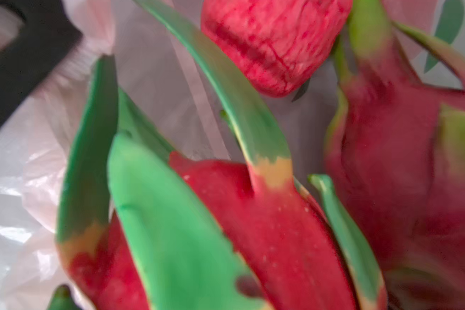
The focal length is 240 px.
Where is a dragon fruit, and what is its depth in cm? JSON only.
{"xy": [232, 285], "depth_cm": 6.3}
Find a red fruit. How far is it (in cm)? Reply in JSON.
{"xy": [277, 4], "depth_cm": 9.0}
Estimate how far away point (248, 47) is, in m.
0.10
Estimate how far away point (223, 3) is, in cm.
9.3
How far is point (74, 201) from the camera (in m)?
0.07
